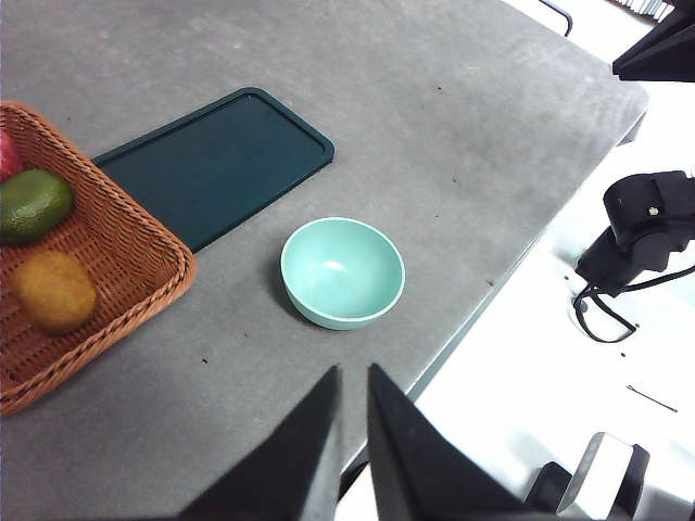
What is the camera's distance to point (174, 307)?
1.525 feet

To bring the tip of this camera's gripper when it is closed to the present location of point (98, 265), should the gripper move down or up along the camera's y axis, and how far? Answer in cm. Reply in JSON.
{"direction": "up", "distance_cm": 2.6}

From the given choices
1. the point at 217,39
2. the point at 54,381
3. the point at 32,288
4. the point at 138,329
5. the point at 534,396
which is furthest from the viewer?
the point at 217,39

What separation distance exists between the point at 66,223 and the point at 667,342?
0.642 m

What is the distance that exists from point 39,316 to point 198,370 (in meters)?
0.131

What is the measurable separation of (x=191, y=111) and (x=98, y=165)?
0.141 m

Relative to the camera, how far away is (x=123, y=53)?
0.660m

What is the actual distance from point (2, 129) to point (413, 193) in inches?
17.50

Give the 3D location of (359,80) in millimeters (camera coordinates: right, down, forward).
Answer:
(6, -267, 731)

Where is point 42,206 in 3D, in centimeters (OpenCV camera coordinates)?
(-27.6, -4.8, 43.8)

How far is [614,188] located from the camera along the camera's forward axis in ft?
1.663

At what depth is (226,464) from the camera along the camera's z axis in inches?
15.61

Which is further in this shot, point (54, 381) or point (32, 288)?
point (32, 288)

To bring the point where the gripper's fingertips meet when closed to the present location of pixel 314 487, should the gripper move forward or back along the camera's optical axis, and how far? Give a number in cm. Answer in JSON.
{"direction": "back", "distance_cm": 4.1}

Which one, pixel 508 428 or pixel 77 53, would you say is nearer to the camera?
pixel 508 428

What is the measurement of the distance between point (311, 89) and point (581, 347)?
48.2cm

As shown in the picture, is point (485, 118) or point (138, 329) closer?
point (138, 329)

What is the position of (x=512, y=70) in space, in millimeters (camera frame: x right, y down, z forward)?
(262, -322, 832)

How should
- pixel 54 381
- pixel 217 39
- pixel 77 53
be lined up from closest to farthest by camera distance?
1. pixel 54 381
2. pixel 77 53
3. pixel 217 39

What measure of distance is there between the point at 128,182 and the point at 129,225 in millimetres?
109

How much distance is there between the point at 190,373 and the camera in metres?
0.432

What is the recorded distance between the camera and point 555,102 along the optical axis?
803 mm

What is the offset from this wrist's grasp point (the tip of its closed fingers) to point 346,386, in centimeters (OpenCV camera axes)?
(-0.9, 8.6, 33.0)

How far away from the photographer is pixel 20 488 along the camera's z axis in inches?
14.10

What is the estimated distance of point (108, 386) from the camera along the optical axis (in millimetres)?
412

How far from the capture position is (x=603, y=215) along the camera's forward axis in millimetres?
659

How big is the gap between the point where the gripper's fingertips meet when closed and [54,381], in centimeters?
32.3
